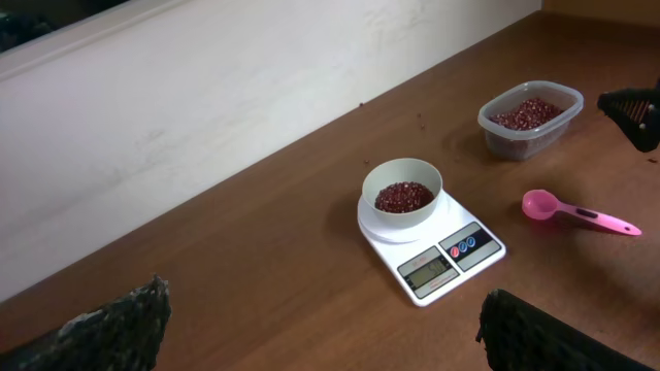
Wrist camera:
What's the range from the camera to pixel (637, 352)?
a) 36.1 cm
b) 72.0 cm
a)
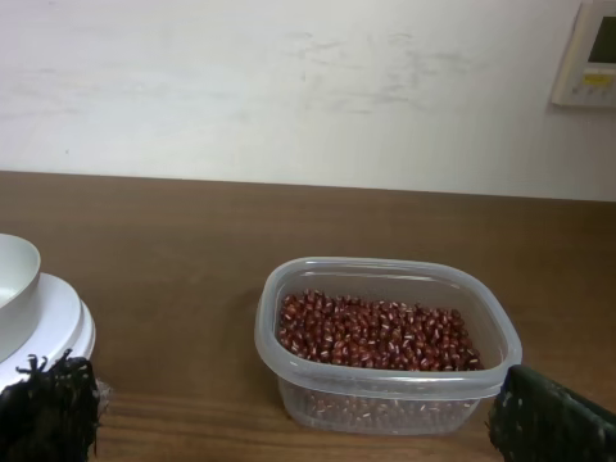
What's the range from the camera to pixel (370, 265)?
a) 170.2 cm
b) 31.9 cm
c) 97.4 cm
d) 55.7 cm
b)
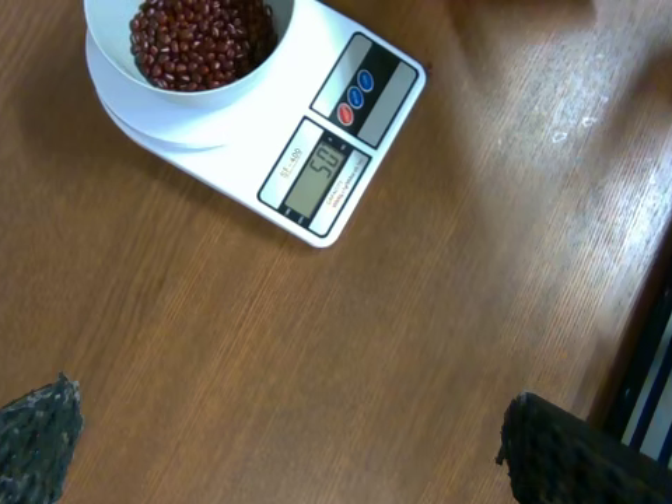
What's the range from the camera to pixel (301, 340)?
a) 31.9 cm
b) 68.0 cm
a)
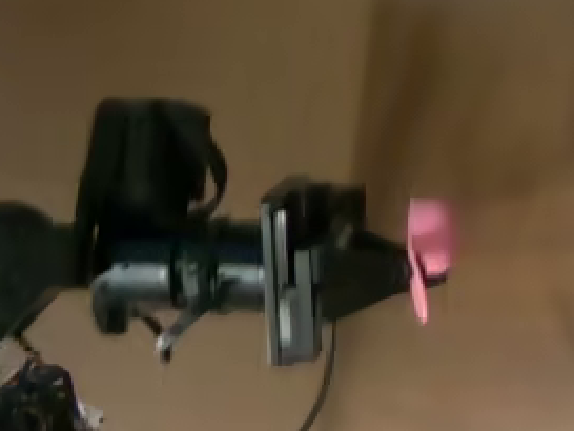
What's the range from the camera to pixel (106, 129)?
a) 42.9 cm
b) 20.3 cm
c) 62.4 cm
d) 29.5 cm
a)
